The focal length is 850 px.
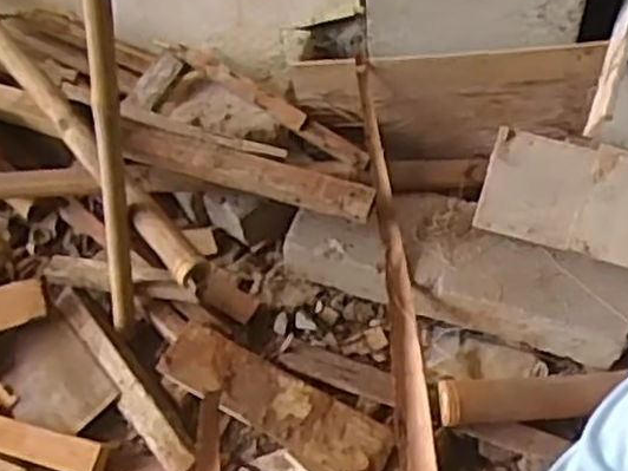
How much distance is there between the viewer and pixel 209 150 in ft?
4.737

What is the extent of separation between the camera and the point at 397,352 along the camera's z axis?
52.50 inches

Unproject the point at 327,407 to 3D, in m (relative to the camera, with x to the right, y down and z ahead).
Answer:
(0.022, 0.275, 1.346)

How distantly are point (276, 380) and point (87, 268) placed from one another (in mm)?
386

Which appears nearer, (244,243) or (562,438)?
(562,438)

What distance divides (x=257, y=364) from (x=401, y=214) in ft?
1.152

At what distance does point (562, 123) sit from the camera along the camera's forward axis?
4.819 feet

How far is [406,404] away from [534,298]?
0.891ft

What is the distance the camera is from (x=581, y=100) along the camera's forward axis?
1.426m

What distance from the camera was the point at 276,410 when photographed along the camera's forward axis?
1354mm

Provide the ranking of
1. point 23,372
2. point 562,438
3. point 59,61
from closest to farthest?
point 562,438
point 23,372
point 59,61

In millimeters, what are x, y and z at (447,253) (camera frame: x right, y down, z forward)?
(225, 30, 1412)

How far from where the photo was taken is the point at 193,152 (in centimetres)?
144.2

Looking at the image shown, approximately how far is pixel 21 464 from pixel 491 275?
806 millimetres

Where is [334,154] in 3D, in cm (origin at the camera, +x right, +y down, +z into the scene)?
(3.6, -14.0, 146.4)

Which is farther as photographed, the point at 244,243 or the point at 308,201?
the point at 244,243

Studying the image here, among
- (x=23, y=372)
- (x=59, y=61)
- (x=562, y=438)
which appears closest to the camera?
(x=562, y=438)

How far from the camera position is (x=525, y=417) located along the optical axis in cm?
130.8

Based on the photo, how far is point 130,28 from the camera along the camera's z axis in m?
1.736

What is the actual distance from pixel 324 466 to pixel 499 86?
68.9 cm

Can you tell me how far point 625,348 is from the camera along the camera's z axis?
132.2cm

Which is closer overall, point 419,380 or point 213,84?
point 419,380

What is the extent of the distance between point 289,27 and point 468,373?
755 mm
